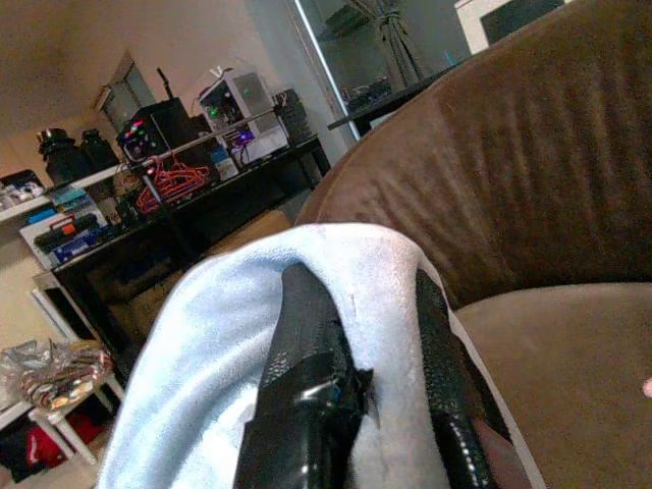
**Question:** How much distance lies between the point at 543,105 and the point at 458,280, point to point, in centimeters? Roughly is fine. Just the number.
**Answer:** 27

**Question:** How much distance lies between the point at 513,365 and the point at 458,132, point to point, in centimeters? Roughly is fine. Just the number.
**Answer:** 35

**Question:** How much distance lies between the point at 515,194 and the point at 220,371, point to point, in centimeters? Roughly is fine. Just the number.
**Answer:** 57

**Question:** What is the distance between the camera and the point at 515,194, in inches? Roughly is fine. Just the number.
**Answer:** 23

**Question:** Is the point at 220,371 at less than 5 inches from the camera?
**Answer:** yes

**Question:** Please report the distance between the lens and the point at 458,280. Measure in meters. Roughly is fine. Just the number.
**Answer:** 0.65

